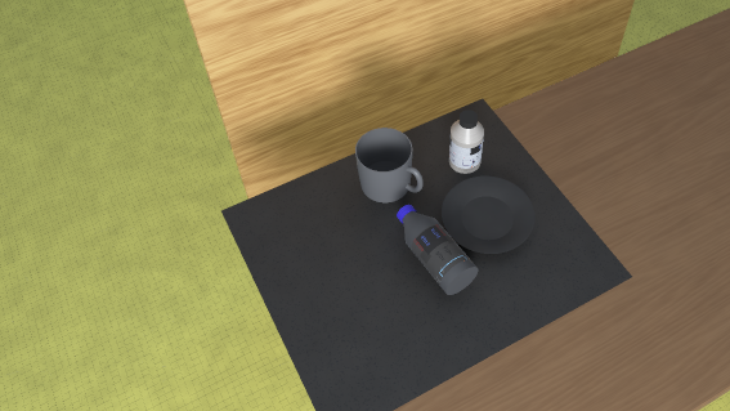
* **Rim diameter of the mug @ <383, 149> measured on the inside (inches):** 3.5 in
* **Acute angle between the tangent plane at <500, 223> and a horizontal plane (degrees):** 0°
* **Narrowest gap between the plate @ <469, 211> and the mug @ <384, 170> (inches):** 1.6 in
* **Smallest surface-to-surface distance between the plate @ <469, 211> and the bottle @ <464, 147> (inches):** 0.8 in
